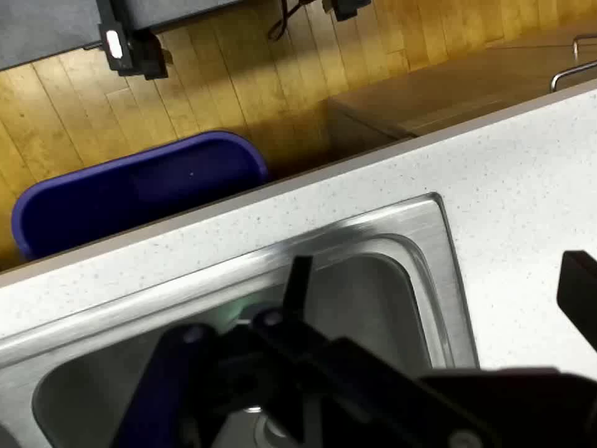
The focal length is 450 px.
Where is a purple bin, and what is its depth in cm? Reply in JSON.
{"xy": [142, 187], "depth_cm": 102.5}
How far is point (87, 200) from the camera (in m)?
0.85
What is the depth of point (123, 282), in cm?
37.4
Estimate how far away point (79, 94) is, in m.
1.06
